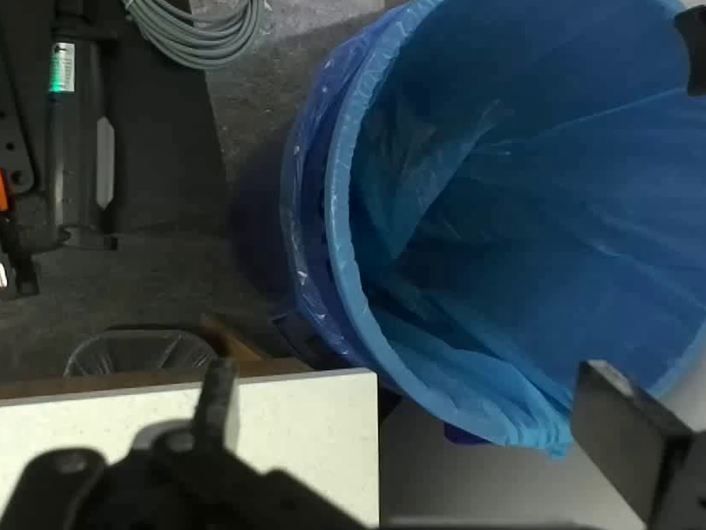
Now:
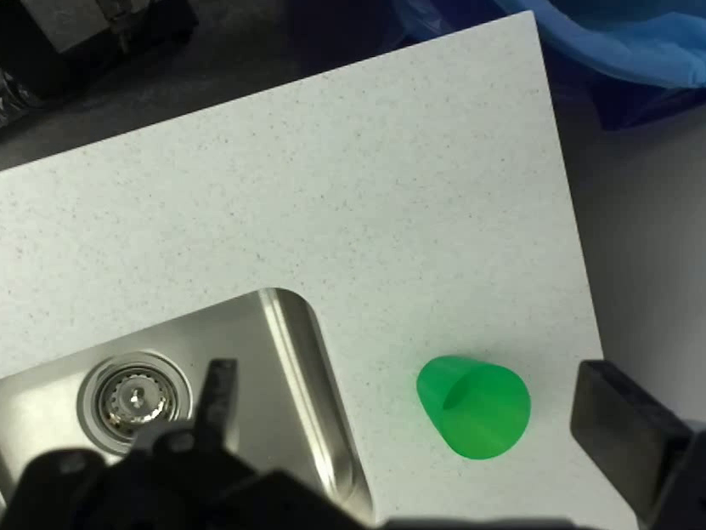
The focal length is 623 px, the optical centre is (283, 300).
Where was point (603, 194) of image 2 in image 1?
[453, 461]
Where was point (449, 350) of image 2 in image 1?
out of view
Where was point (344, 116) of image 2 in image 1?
hidden
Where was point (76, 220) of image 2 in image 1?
out of view
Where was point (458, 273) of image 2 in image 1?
out of view
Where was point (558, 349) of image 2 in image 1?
out of view
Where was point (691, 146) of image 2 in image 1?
[522, 456]
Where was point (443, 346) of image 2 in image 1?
out of view
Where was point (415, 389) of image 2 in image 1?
out of view
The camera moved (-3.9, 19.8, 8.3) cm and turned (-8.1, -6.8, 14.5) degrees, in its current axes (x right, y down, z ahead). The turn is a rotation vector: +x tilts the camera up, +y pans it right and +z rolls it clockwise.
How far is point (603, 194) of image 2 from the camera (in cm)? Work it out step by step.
In image 1: (453, 461)
Lens distortion: small
Without the rotation = (453, 461) rotated by (8.1, 6.8, -14.5) degrees = (555, 318)
Disparity in y = 318 - 194 = 124 px
Pixels from centre = 318 - 300 = 18 px
Depth = (focal length × move down - pixels from centre × move ahead) / disparity = (623 × 19.8 - 18 × 8.3) / 124 = (12335.4 - 149.4) / 124 = 12186 / 124 = 98.3 cm
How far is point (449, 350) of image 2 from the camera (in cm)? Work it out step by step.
In image 1: out of view, so can't triangulate
Depth by eye ≈ 56.3 cm
